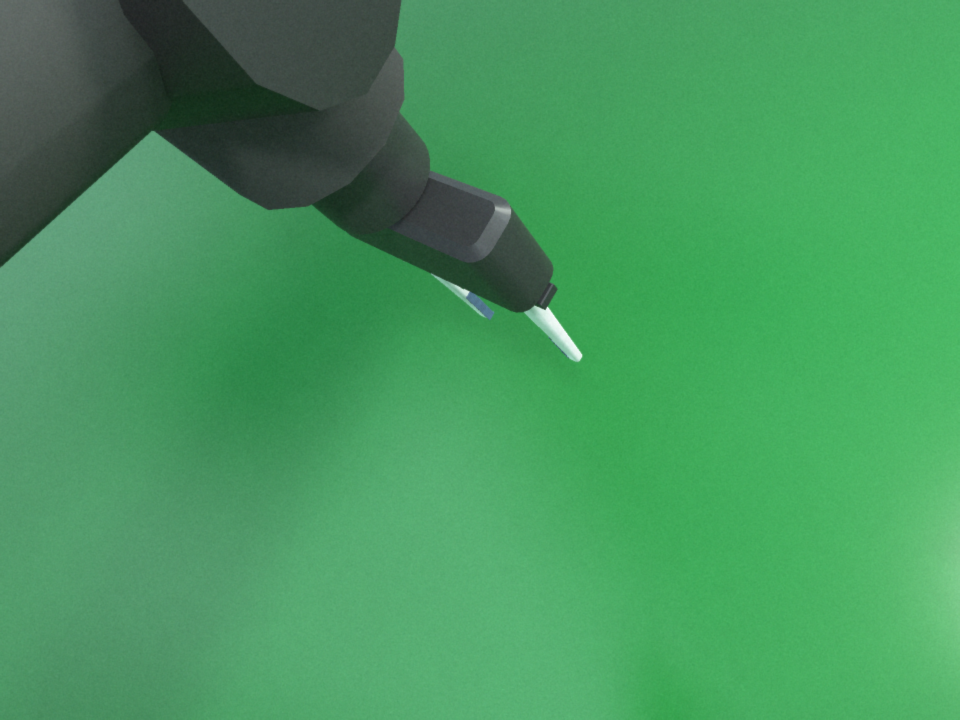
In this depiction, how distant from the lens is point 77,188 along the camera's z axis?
0.137m

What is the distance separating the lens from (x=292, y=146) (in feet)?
0.629

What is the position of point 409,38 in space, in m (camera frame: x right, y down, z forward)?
(-0.120, -0.545, 1.227)

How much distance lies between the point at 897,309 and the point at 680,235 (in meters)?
0.218

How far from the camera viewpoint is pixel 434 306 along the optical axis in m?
0.809

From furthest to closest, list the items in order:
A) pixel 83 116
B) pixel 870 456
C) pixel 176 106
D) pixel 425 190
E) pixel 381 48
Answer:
pixel 870 456, pixel 425 190, pixel 381 48, pixel 176 106, pixel 83 116

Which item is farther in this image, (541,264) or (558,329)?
(558,329)

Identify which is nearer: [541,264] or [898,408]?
[541,264]

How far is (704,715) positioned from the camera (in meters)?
0.484

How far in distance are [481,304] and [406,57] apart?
0.927 meters

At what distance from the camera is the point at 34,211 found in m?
0.125

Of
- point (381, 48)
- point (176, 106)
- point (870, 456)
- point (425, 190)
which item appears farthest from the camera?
point (870, 456)

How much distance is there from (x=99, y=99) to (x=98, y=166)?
0.58 inches

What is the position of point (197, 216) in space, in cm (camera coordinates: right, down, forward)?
(-42.8, -21.7, 109.6)

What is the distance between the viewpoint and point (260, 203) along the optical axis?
216mm

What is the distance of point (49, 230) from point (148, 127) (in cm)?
127.1

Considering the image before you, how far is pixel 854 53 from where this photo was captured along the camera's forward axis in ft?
2.751

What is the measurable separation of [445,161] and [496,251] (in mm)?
770

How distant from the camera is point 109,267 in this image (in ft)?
3.570

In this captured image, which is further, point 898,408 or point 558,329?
point 898,408

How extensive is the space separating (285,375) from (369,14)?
2.240 ft

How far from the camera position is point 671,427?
62.2 cm

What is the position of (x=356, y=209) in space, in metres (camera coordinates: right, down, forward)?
(-0.041, -0.049, 0.238)
